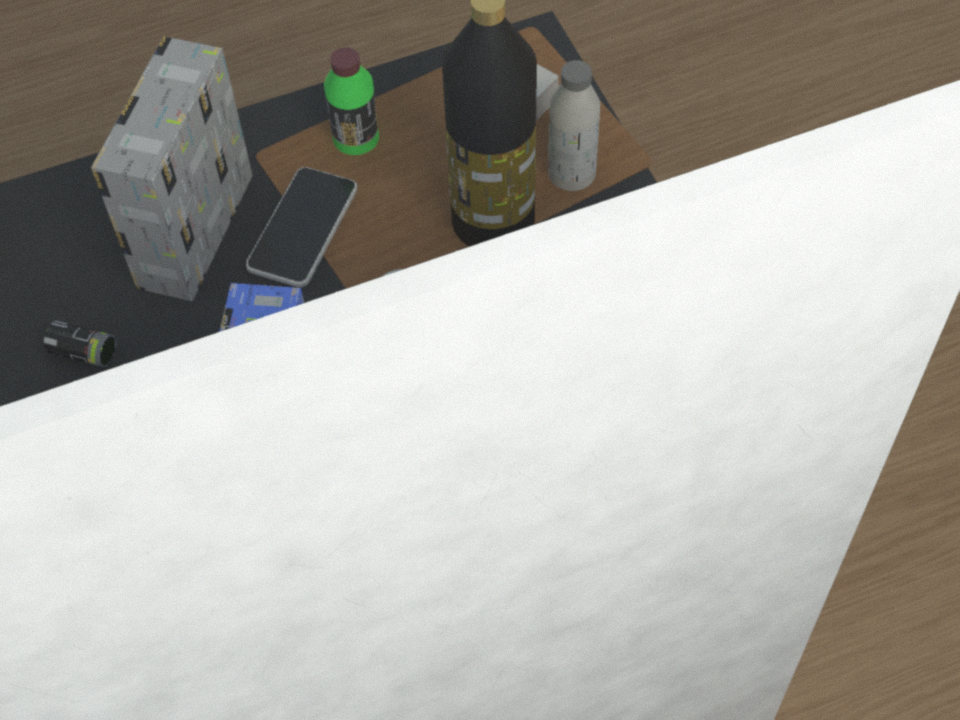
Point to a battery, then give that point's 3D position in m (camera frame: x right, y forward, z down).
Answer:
(79, 343), at (-0.393, 1.461, -0.016)

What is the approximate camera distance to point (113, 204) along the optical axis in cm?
141.2

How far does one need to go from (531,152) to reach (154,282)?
1.330 ft

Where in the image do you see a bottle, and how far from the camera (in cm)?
[573, 129], 150.4 cm

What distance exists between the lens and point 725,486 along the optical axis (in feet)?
3.988

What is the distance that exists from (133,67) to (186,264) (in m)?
1.542

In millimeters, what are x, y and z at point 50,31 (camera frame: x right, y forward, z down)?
(-853, 2957, -653)

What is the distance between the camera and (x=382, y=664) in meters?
1.235

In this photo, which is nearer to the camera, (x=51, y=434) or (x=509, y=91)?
(x=51, y=434)

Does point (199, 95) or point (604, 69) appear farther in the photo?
point (604, 69)

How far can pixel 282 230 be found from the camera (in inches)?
61.30

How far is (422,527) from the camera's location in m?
1.060

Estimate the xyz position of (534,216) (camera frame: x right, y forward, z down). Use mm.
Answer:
(57, 1553, -150)

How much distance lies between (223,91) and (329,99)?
128 millimetres

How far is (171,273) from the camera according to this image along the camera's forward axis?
1487 millimetres

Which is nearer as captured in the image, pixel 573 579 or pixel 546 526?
pixel 546 526

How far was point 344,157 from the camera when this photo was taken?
161.9cm

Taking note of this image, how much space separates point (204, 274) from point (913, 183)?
0.818 metres

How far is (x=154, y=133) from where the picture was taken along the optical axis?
1.389m
